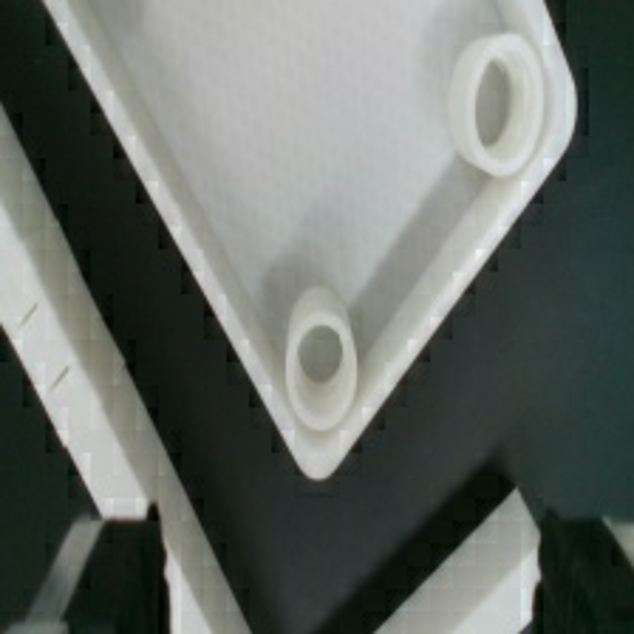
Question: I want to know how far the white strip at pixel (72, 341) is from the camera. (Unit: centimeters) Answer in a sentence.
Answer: The range from the camera to the white strip at pixel (72, 341) is 19.9 centimeters.

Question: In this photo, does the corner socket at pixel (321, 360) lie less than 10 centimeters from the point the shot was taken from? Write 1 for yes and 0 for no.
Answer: 0

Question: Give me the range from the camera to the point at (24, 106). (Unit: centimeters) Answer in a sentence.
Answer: The estimated depth of the point at (24, 106) from the camera is 20.6 centimeters.

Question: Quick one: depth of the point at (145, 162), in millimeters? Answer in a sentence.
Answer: Looking through the camera, the point at (145, 162) is about 186 millimeters away.

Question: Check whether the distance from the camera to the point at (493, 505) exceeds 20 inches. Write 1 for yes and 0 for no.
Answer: 0

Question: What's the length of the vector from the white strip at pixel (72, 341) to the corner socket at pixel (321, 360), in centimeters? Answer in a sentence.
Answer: A straight line from the white strip at pixel (72, 341) to the corner socket at pixel (321, 360) would be 11.5 centimeters long.

